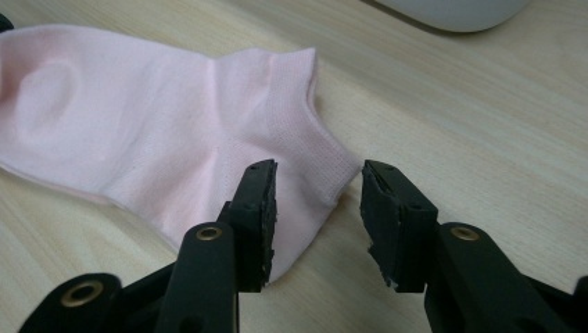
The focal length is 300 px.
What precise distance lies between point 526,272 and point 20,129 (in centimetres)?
21.6

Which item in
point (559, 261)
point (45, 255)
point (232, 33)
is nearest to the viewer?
point (559, 261)

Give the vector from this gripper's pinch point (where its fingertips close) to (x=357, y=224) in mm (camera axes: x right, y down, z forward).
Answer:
(16, 16, 4)

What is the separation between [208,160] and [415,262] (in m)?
0.080

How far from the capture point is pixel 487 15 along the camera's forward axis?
13.0 centimetres

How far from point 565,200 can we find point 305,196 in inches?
3.79

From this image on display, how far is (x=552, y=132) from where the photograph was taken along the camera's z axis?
120mm

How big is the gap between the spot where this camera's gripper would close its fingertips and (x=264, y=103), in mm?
36

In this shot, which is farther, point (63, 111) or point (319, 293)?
point (63, 111)

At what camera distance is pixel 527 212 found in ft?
0.361

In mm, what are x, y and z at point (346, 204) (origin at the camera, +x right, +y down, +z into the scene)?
(18, 13, 106)

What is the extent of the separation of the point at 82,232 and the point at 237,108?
87 mm

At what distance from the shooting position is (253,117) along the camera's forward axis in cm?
11.4

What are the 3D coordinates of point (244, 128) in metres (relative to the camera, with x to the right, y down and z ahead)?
(-0.018, -0.014, 0.115)

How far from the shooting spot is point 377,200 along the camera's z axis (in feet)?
0.265

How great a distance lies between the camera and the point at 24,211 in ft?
0.452

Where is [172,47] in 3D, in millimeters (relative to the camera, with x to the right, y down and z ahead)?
(-60, -58, 148)

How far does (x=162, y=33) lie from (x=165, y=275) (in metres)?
0.152

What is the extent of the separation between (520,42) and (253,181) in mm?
141

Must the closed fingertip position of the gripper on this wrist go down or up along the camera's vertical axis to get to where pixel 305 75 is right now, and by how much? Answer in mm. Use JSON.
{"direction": "up", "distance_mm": 40}

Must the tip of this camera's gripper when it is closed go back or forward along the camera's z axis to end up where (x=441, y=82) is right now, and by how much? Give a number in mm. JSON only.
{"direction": "forward", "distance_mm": 21}

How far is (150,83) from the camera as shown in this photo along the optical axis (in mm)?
139

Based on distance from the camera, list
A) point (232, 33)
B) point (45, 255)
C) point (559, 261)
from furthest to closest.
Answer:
point (232, 33), point (45, 255), point (559, 261)

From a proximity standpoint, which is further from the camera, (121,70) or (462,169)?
(121,70)

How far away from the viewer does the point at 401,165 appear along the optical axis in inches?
4.81

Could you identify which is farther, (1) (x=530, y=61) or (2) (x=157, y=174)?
(1) (x=530, y=61)

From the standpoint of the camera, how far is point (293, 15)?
159 mm
